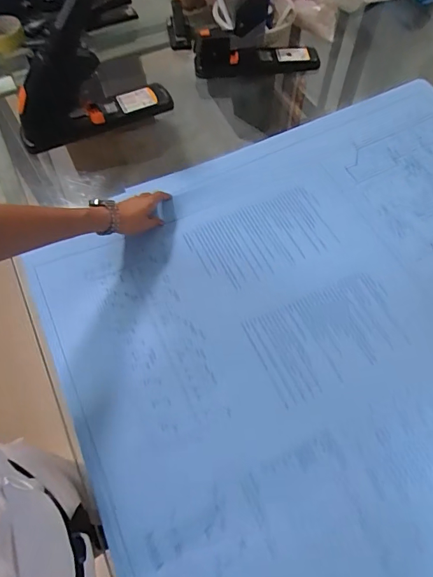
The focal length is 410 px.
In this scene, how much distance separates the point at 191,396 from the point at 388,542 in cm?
31.1

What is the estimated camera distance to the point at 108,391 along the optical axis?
0.630 meters

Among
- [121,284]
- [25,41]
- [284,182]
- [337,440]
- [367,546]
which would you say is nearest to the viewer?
[367,546]

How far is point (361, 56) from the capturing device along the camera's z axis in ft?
4.533

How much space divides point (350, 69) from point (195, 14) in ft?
2.013

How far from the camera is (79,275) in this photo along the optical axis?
2.355ft

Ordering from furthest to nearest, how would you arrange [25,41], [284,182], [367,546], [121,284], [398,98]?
[25,41] > [398,98] > [284,182] > [121,284] > [367,546]

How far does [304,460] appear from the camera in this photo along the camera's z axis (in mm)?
565

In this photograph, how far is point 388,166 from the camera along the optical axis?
2.732ft

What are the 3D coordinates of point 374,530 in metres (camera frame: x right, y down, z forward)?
(0.199, 0.305, 0.517)

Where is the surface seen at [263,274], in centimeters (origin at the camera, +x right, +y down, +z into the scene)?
(8.2, -2.5, 71.2)

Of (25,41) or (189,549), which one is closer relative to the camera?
(189,549)

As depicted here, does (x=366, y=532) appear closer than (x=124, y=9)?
Yes

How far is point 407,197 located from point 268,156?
282 mm

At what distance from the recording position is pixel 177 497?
55.2cm

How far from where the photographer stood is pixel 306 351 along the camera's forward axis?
2.103ft

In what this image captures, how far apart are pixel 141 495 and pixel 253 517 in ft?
0.495

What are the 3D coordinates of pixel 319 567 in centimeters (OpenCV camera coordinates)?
(12.6, 34.2, 50.5)

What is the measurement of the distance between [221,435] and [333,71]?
1.466m

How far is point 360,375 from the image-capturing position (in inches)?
24.41

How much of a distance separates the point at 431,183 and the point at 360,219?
19.0 centimetres

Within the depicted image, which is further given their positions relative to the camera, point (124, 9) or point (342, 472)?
point (124, 9)

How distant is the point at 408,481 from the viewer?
0.544 metres
